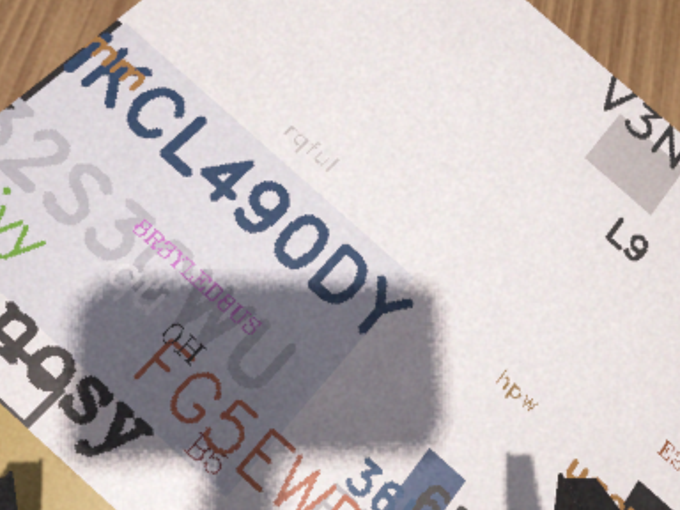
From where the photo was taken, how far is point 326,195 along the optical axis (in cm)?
16.3

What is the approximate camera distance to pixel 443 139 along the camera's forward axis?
172 mm

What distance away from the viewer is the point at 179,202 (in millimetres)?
157

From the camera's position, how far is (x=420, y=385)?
0.155 m

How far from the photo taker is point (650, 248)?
174 millimetres

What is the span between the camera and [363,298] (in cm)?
15.8

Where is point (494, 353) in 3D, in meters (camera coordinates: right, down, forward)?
(0.037, 0.023, 0.160)

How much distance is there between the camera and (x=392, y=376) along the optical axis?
154 mm

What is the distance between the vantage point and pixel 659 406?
163 millimetres

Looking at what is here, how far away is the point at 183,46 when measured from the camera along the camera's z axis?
0.167m
